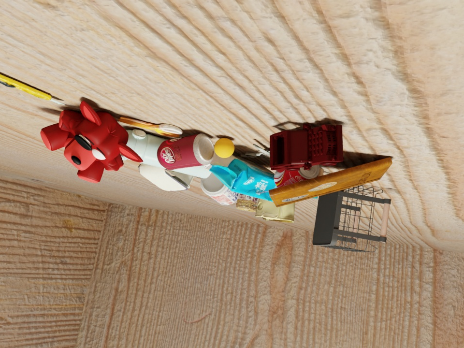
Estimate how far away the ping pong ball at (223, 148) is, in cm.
88.2
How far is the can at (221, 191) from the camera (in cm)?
118.1
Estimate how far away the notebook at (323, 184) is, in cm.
90.8
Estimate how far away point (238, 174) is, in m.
0.977
